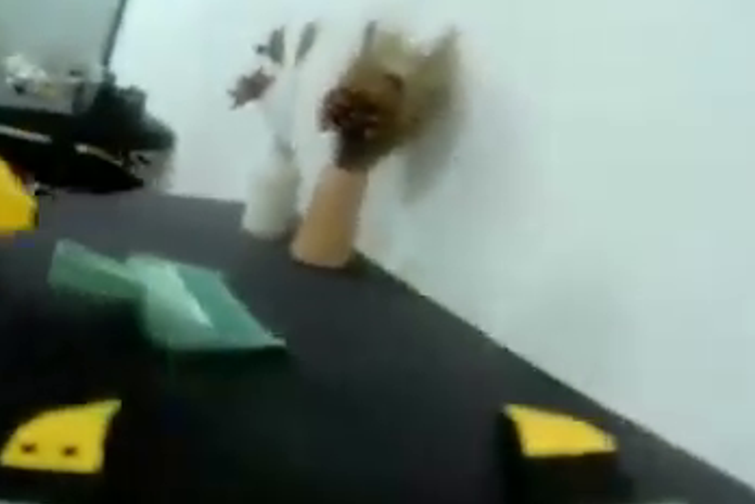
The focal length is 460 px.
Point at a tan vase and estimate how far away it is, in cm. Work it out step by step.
Location: (326, 240)
Endpoints: (306, 212), (359, 222)
Apparent size = √((359 − 306)² + (222 − 212)²) = 54 px
Actual size ≈ 7.4 cm
Distance from the camera = focal length × actual size ÷ apparent size = 460 × 7.4 ÷ 54 = 63.0 cm
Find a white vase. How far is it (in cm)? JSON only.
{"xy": [274, 190], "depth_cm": 68.4}
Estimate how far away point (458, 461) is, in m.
0.295
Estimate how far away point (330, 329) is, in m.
0.463
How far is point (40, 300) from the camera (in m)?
0.338
